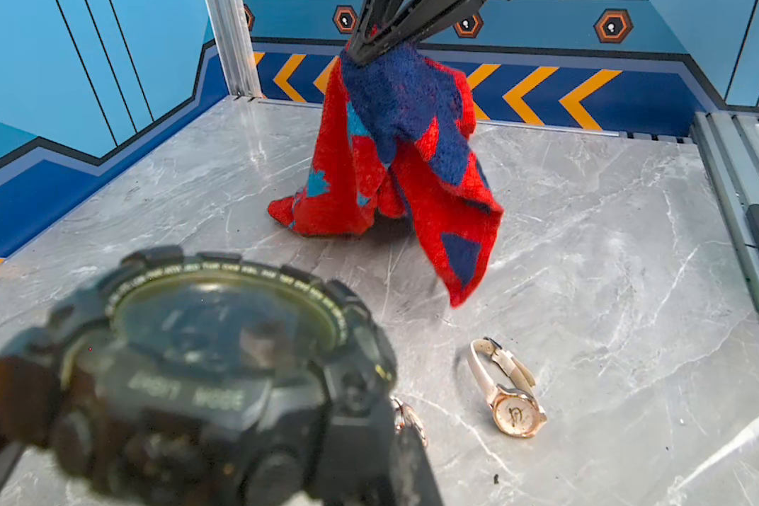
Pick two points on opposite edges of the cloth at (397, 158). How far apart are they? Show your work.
Real span: about 15.8 cm
Endpoints: (321, 123), (501, 207)
Span in pixels = sqrt((501 - 321)^2 + (207 - 123)^2) = 199 px
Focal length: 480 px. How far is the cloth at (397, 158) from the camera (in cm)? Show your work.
Depth = focal length * real span / span in pixels = 480 * 15.8 / 199 = 38.1 cm
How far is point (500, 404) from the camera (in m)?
0.32
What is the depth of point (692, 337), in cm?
37.0
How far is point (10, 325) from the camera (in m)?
0.43
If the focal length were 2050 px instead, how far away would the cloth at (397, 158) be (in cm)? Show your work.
Depth = focal length * real span / span in pixels = 2050 * 15.8 / 199 = 162.8 cm
